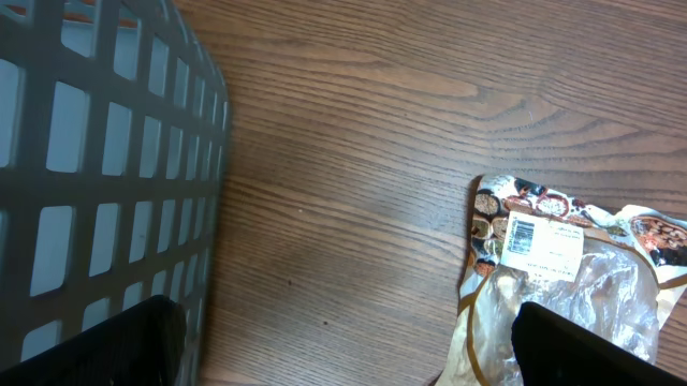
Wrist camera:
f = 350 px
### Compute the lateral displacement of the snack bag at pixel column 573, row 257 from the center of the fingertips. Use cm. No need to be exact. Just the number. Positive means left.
-16

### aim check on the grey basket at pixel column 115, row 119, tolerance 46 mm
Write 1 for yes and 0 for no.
0

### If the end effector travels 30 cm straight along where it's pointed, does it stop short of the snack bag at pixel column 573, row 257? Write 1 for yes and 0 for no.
0

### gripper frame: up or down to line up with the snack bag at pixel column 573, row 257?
down

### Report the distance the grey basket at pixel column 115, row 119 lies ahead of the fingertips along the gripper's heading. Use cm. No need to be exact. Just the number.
6

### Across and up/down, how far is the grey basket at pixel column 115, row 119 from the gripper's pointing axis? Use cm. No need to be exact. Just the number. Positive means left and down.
[9, -4]

